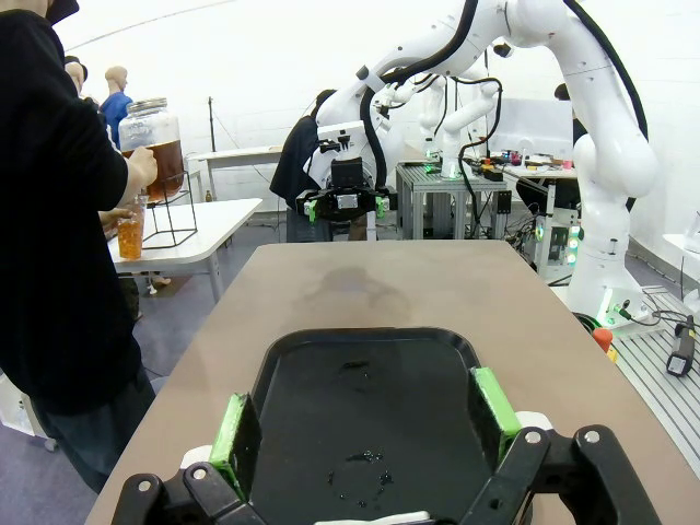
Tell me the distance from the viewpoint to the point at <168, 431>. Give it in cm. 37.9 centimeters
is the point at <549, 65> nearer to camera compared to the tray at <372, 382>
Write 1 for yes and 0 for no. 0
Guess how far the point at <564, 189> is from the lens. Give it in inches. 98.3 inches
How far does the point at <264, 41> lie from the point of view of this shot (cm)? 355.7 centimeters
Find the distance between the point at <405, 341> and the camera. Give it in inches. 21.0 inches
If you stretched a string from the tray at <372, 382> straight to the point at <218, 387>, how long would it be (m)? 0.189 meters
